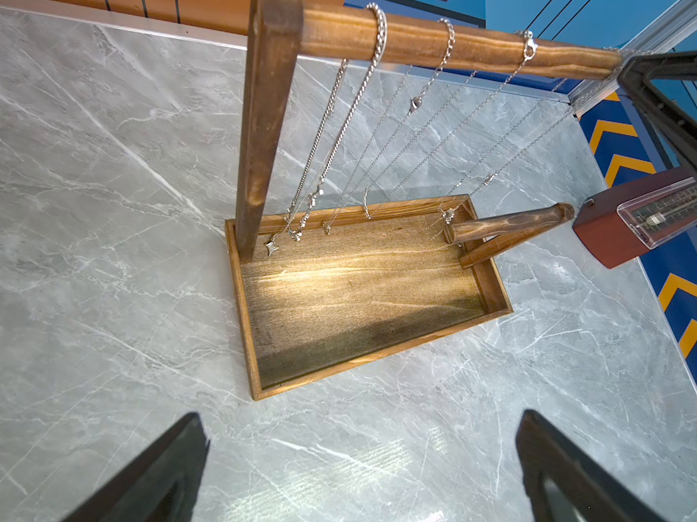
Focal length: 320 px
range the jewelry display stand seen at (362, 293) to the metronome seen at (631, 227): 0.436 m.
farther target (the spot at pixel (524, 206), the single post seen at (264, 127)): The spot at pixel (524, 206).
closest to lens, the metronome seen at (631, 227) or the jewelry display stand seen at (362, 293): The jewelry display stand.
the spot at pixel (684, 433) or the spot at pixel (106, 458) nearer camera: The spot at pixel (106, 458).
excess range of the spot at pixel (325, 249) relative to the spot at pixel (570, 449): 0.283 m.
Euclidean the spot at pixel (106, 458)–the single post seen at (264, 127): 0.260 m.
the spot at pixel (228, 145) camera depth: 0.360 m.
